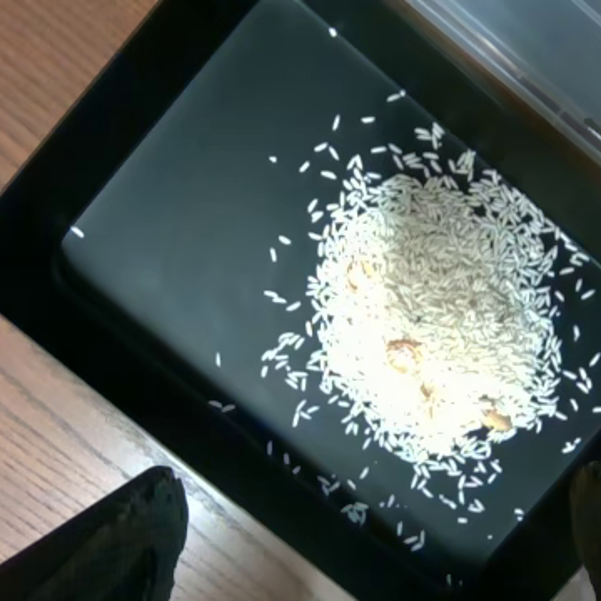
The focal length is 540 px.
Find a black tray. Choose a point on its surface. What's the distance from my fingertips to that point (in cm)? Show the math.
Where the fingertips would meet: at (369, 493), depth ≈ 9.5 cm
Black tray: at (124, 292), depth ≈ 24.5 cm
Ahead = object depth − fingertip depth = 24.5 − 9.5 = 15.0 cm
Right of the fingertips ≈ -11.2 cm
Down from the fingertips ≈ -3.8 cm
Distance = √(ahead² + right² + down²) = √(15.0² + (-11.2)² + (-3.8)²) = 19.1 cm
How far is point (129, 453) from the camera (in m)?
0.25
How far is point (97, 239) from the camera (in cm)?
24.3
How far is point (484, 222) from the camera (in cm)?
24.7
